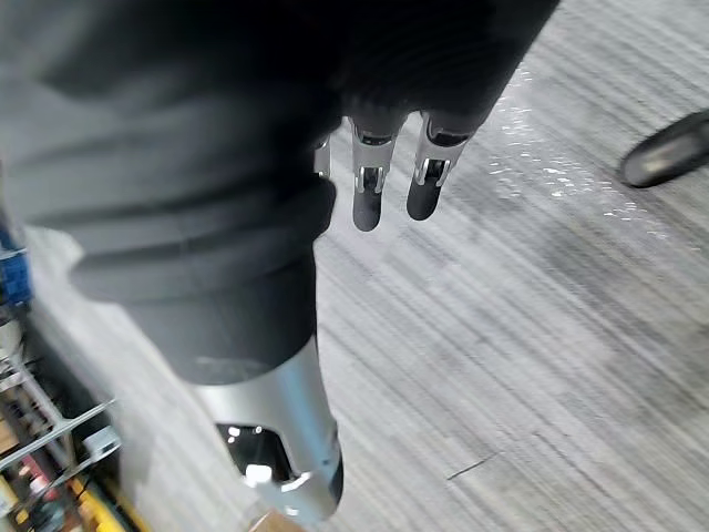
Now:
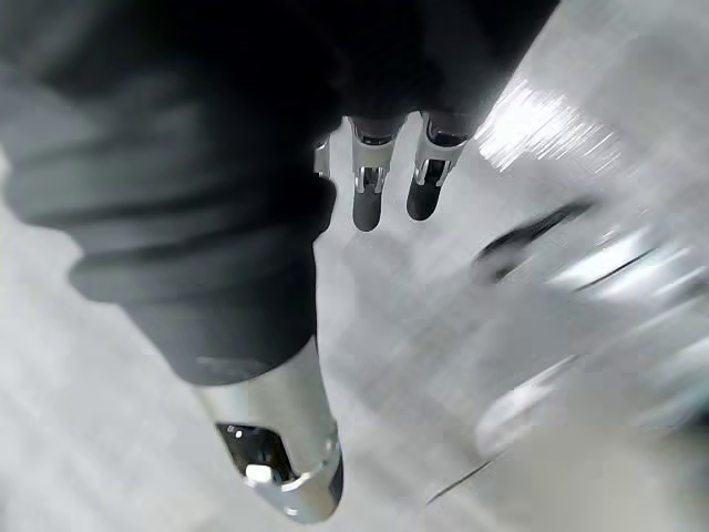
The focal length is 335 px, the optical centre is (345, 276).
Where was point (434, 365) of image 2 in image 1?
[451, 370]
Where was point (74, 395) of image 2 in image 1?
hidden
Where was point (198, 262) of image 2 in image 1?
on the gripper
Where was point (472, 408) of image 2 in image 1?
[484, 410]
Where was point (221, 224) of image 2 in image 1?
on the gripper
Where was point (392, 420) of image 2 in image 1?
[415, 411]
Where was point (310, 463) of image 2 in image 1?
on the gripper
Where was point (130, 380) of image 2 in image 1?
hidden
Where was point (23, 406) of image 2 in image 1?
hidden
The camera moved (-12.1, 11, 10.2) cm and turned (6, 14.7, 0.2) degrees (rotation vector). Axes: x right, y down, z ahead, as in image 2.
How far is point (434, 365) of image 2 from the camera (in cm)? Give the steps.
In image 1: (451, 370)
Lens distortion: small
Without the rotation = (451, 370) rotated by (-6, -14.7, -0.2) degrees = (364, 404)
Parallax in x = 364 - 434 = -70 px
Pixels from centre = 364 - 345 = 19 px
Depth = (focal length * move right - pixels from centre * move ahead) / parallax = (335 * (-12.1) - 19 * 10.2) / (-70) = (-4053.5 - 193.8) / (-70) = -4247.3 / (-70) = 60.7 cm
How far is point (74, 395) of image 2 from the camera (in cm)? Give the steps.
In image 1: hidden, so can't triangulate
Depth by eye ~ 81.6 cm
